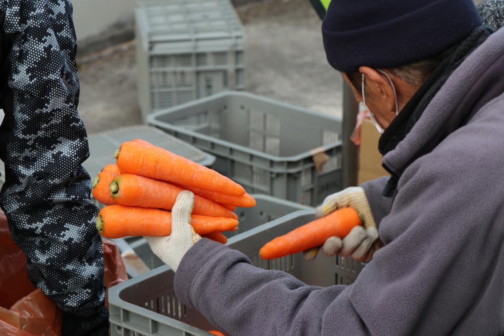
Query: The single carrot located at (151,222) or the stacked plastic crate located at (262,144): which one is farther away from the camera?
Result: stacked plastic crate
Query: The white knit glove located at (178,234) or the gray plastic crate located at (176,319): which one is farther away from the camera?
Result: gray plastic crate
Query: Point (428,219) or the bunch of orange carrot located at (159,192): which one is farther away from the camera?
Result: bunch of orange carrot located at (159,192)
Query: Point (348,212) or point (437,261): which one is farther away from the camera?
Result: point (348,212)
Query: How distant is the single carrot located at (151,222) from the gray plastic crate located at (176,319) in mm?
Result: 232
Query: From this vantage point, how far off is point (10,124) in mm?
Result: 1131
Query: Q: distance between the white knit glove located at (178,234) and the bunch of orange carrot located at (159,192) in mm?
Result: 83
